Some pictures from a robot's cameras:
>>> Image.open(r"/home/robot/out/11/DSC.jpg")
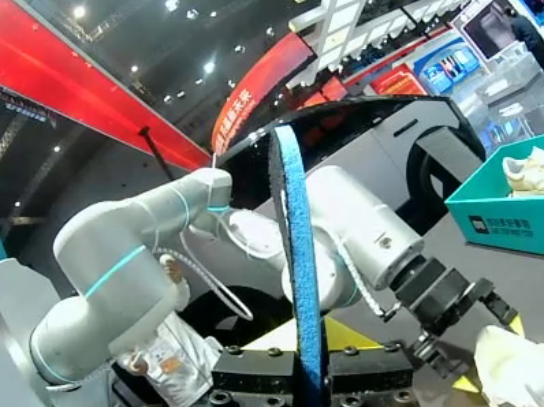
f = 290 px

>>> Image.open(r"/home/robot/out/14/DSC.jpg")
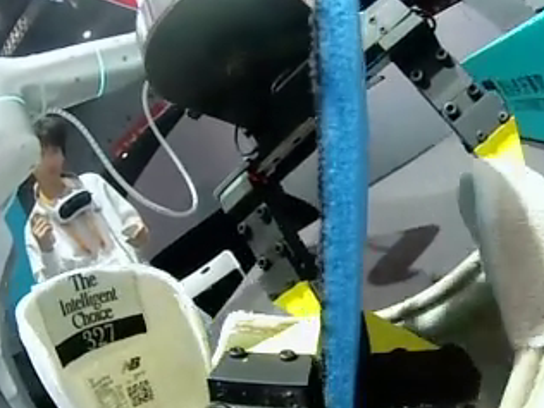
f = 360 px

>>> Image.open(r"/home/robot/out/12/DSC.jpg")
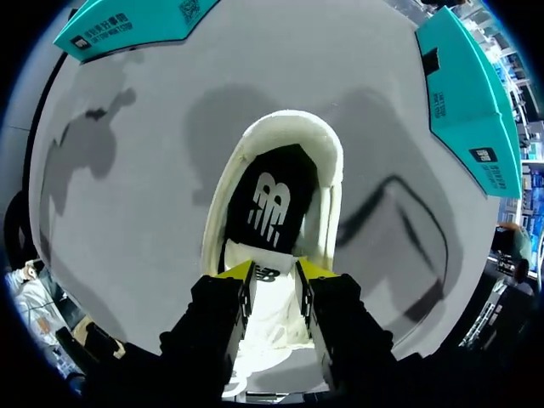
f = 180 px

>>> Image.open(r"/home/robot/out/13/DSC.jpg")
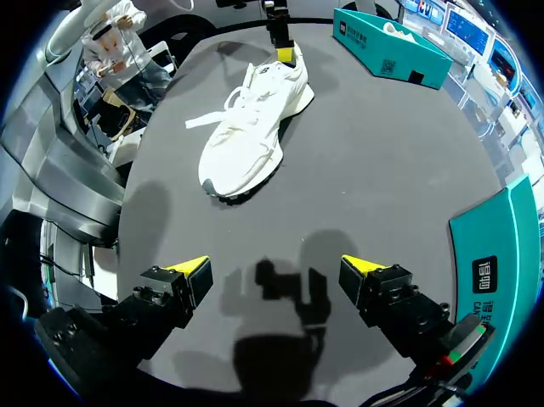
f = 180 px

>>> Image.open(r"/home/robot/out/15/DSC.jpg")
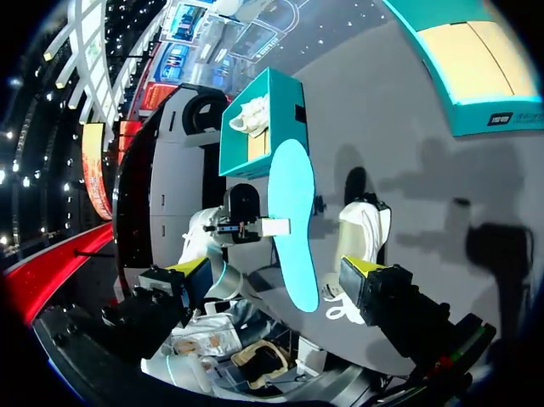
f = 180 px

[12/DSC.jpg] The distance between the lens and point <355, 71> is 18 cm.
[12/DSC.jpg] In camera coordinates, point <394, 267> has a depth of 20 cm.
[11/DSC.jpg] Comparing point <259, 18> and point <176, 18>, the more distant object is point <259, 18>.
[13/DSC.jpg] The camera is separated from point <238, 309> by 19 cm.
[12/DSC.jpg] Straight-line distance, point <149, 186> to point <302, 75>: 22 cm.
